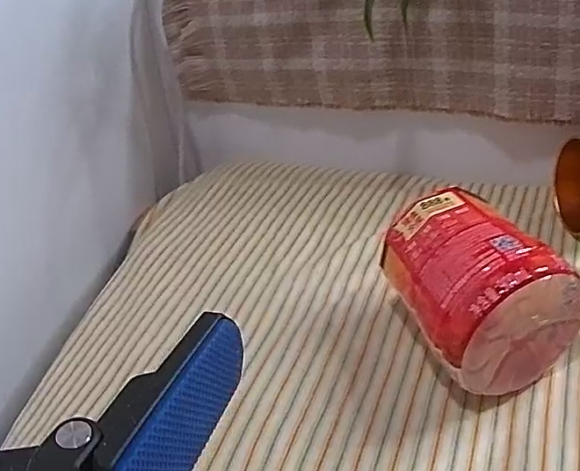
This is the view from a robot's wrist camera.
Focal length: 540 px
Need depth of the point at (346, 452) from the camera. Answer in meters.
About 0.267 meters from the camera.
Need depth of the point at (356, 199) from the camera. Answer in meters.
About 0.453 meters from the camera.
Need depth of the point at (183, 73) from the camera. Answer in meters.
About 0.500 meters from the camera.
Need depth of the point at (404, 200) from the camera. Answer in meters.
About 0.442 meters from the camera.
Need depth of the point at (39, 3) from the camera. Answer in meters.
About 0.362 meters from the camera.
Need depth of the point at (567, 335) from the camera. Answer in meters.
About 0.265 meters from the camera.
